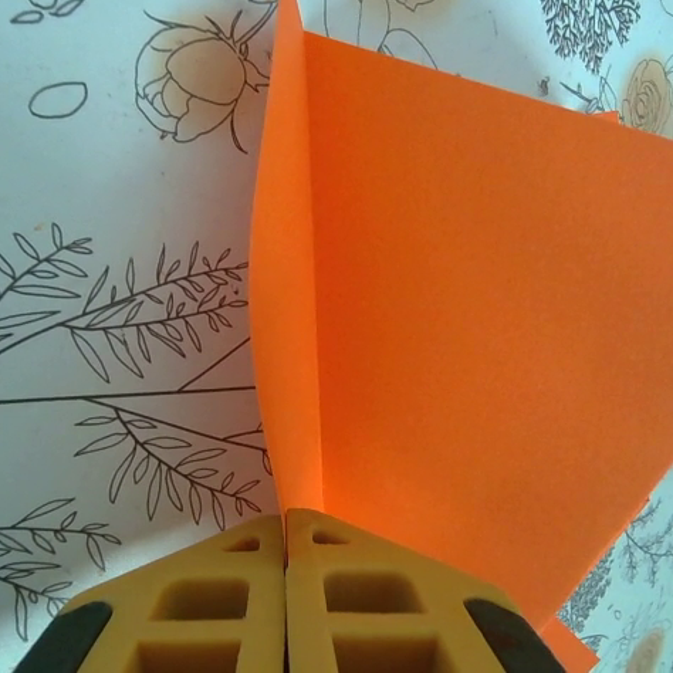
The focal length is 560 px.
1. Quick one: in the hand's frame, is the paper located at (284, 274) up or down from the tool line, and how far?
up 38 millimetres
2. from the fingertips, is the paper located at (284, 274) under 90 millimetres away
yes
